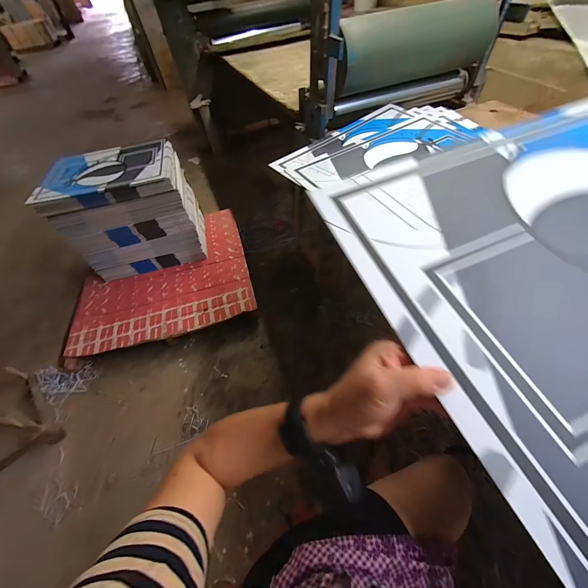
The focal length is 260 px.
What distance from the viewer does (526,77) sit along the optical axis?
62.72 inches

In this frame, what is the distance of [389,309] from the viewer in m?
0.25

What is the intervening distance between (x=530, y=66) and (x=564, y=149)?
6.608 feet

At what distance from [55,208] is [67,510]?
4.117ft

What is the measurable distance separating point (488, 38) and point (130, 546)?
1.61 meters

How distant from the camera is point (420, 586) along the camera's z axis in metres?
0.40

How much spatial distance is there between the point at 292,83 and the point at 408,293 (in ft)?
5.35

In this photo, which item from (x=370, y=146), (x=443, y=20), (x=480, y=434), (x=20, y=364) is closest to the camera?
(x=480, y=434)

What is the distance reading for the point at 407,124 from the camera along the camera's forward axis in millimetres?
881

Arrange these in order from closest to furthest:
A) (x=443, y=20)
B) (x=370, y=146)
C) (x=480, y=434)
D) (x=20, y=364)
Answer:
(x=480, y=434), (x=370, y=146), (x=443, y=20), (x=20, y=364)

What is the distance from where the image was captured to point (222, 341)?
1343 millimetres

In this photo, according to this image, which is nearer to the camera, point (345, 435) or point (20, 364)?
point (345, 435)

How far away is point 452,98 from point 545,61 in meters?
1.04

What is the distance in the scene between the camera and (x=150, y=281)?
147.1 centimetres

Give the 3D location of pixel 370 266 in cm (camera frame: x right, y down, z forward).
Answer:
(8.2, -2.9, 27.4)

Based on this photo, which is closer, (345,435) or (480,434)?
(480,434)

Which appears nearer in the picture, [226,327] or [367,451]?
[367,451]

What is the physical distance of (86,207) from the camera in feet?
3.99

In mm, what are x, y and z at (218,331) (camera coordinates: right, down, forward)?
(-399, 198, 1347)

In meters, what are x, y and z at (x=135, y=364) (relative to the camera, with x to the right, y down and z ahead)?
(-0.819, 0.364, 1.322)

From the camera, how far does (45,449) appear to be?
1124 mm

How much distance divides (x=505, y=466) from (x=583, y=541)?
0.05 m

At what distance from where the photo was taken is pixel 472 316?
0.24 m
